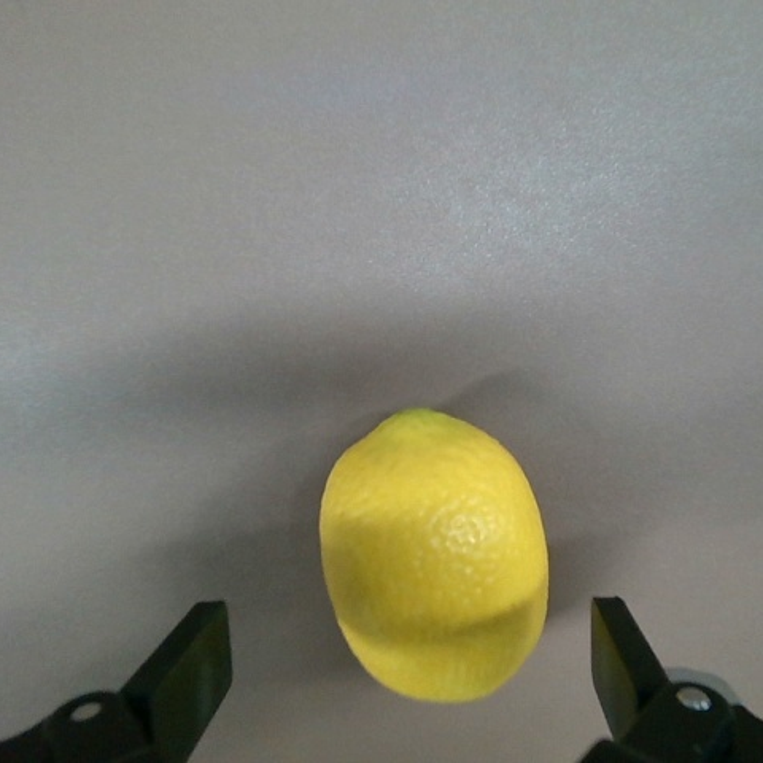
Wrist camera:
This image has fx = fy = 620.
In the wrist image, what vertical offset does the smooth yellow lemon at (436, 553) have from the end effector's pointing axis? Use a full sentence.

In the tool frame, the smooth yellow lemon at (436, 553)'s up/down displacement from the approach line is 0.7 in up.

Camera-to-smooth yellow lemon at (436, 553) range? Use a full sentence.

Along the camera's viewing axis, the smooth yellow lemon at (436, 553) is 6.2 in out.

